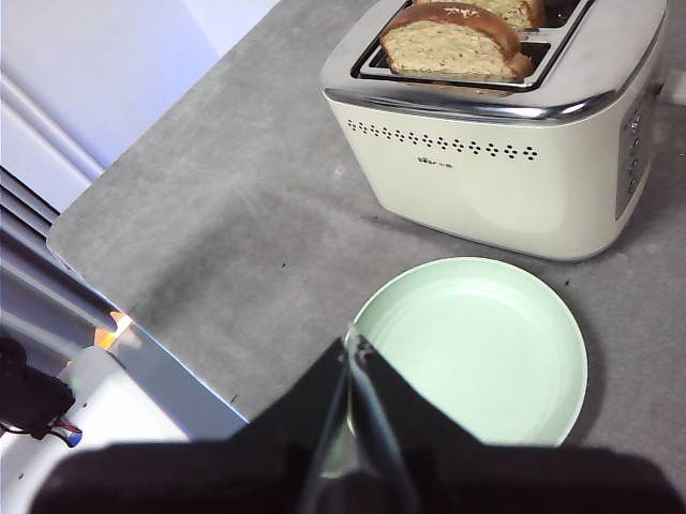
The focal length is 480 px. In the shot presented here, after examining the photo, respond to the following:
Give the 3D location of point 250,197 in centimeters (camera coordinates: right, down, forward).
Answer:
(-13.8, -7.9, 65.6)

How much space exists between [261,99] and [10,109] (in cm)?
78.5

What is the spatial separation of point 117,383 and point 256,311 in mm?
179

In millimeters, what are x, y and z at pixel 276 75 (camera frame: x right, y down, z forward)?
(-128, -306, 821)

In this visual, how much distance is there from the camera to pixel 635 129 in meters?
0.342

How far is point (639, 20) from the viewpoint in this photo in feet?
1.039

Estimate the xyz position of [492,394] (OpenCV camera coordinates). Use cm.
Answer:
(11.3, 11.2, 38.8)

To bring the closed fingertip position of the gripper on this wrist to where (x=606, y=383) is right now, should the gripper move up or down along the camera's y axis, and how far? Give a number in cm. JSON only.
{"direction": "down", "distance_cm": 7.0}

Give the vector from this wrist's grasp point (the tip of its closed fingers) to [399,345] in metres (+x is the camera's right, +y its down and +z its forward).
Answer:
(0.044, 0.057, 0.309)

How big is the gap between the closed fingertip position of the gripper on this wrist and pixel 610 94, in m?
0.258

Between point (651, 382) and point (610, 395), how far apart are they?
2.9cm

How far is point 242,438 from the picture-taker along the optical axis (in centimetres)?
7.4

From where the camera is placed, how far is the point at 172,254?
0.645 meters

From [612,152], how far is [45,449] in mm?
619

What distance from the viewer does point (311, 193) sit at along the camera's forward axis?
0.613 meters

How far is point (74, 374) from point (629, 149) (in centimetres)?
62.0

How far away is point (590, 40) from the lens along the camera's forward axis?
322 mm

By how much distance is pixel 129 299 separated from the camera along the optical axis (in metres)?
0.625

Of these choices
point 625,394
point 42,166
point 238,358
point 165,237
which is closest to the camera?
point 625,394

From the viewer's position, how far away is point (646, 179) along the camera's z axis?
0.426 meters

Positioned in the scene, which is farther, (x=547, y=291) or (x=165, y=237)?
(x=165, y=237)

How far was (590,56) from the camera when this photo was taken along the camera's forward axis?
31.4 centimetres

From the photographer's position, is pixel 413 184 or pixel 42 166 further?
pixel 42 166

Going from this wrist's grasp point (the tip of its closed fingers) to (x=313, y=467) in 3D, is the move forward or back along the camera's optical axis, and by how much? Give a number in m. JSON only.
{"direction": "back", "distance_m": 0.057}

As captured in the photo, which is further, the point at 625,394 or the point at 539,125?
the point at 625,394

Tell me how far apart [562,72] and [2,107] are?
1316 millimetres

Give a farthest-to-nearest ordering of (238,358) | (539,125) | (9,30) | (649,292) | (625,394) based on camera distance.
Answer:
1. (9,30)
2. (238,358)
3. (649,292)
4. (625,394)
5. (539,125)
